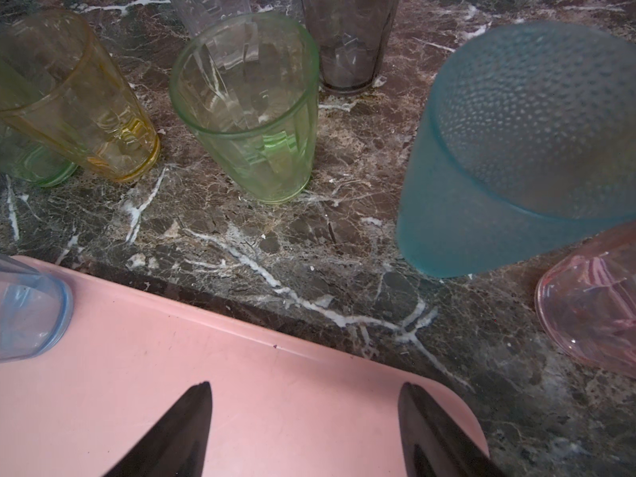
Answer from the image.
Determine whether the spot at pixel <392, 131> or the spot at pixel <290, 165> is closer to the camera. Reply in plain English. the spot at pixel <290, 165>
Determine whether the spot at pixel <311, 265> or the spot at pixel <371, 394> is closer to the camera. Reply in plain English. the spot at pixel <371, 394>
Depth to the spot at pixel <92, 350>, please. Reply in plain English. Roughly 18.7 centimetres.
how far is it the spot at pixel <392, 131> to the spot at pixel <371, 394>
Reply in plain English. I'd say 19.3 centimetres.
